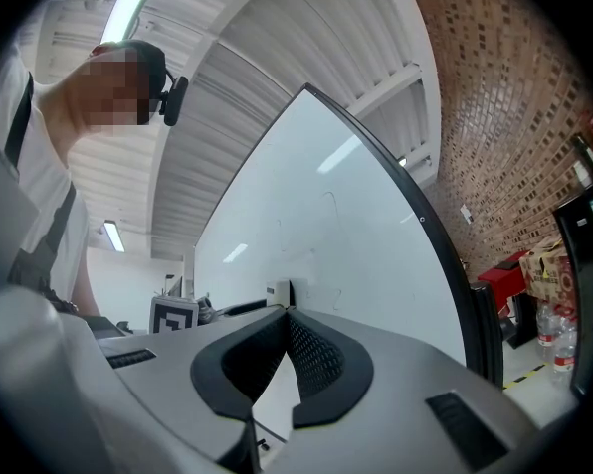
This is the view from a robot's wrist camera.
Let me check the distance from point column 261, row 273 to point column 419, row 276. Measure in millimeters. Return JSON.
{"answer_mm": 317}
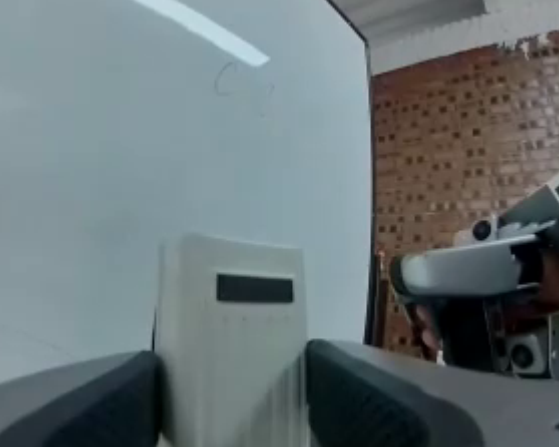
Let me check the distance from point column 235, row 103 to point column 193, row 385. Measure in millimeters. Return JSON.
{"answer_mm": 399}
